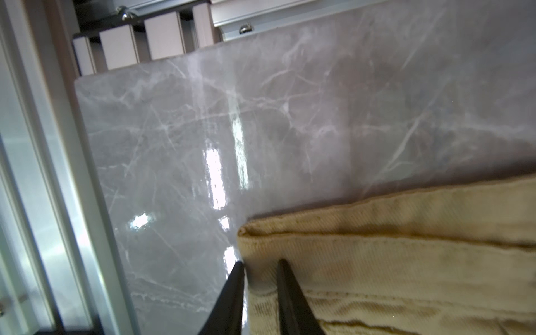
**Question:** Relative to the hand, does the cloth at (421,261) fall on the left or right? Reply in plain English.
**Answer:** For alignment with the cloth at (421,261), the direction of travel is right.

